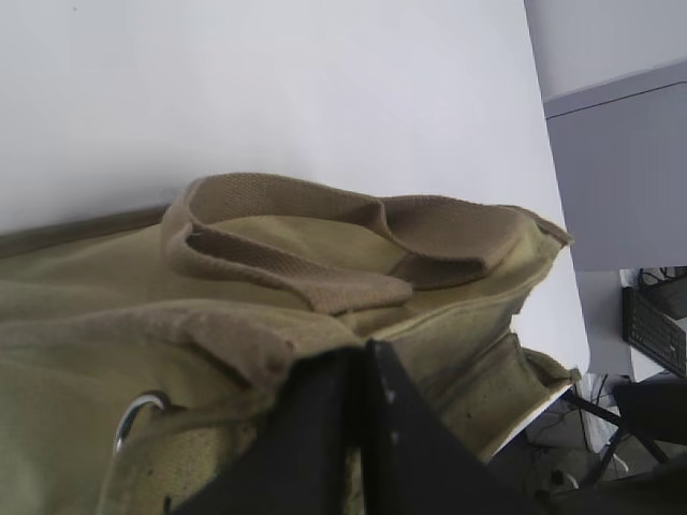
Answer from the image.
1. what's the gap in depth from the spot at <22, 128> to the spot at <317, 31>
Answer in mm. Roughly is fine.
152 mm
2. depth of the grey cabinet at <623, 161>
Answer in mm. Roughly is fine.
1107 mm
3. How far does the spot at <458, 46> lie from the point of view of this shot? Answer in mm. Roughly is fine.
567 mm
4. Any idea how far the spot at <22, 128> is from the grey cabinet at <623, 161>? Answer in mm. Roughly is fine.
1125 mm
